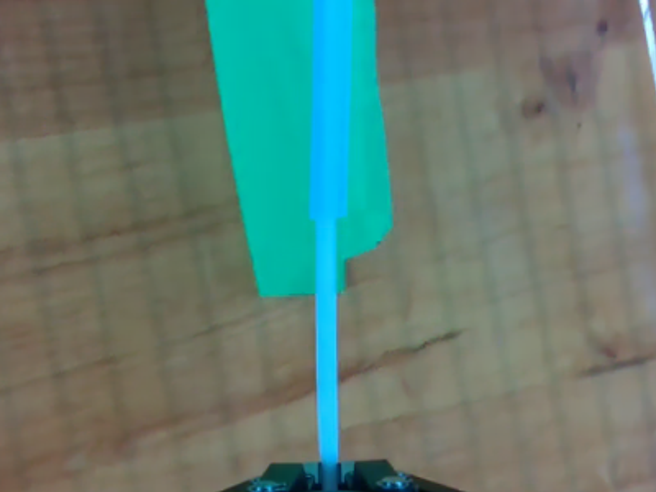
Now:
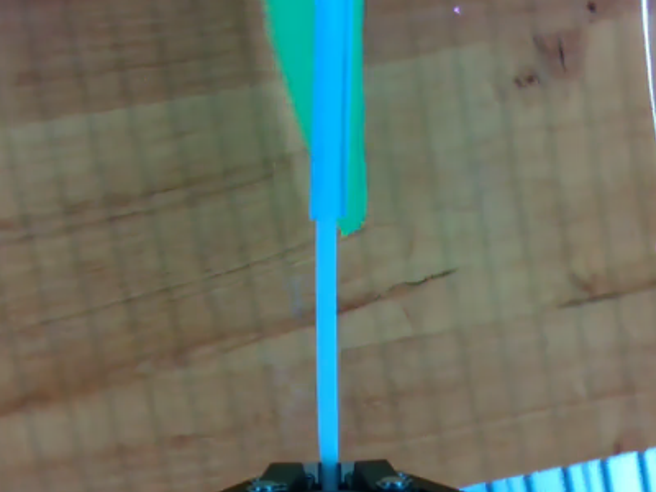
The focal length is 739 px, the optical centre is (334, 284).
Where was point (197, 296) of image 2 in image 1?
[148, 366]
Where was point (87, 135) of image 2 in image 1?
[11, 166]
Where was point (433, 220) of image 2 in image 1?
[434, 272]
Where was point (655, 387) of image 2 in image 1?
out of view
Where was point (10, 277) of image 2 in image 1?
out of view
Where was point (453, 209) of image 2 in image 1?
[456, 259]
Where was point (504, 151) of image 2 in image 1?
[512, 193]
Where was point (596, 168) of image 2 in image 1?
[613, 213]
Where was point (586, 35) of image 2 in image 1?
[598, 58]
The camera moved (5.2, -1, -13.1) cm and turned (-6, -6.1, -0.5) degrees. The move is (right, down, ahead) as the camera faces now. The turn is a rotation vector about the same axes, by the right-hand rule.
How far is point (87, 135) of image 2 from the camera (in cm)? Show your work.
In image 1: (11, 166)
Lens distortion: small
Without the rotation = (11, 166) rotated by (6, 6.1, 0.5) degrees = (96, 89)
Parallax in y = 89 - 135 = -46 px
Pixels from centre = 89 - 284 = -195 px
Depth = (focal length · move down - pixels from centre · move ahead) / parallax = (739 · (-1) - (-195) · (-13.1)) / (-46) = (-739 - 2554.5) / (-46) = -3293.5 / (-46) = 71.6 cm
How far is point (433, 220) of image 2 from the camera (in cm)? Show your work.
In image 1: (434, 272)
Lens distortion: small
Without the rotation = (434, 272) rotated by (6, 6.1, 0.5) degrees = (517, 194)
Parallax in x = 517 - 433 = 84 px
Pixels from centre = 517 - 334 = 183 px
Depth = (focal length · move right - pixels from centre · move ahead) / parallax = (739 · 5.2 - 183 · (-13.1)) / 84 = (3842.8 - (-2397.3)) / 84 = 6240.1 / 84 = 74.3 cm
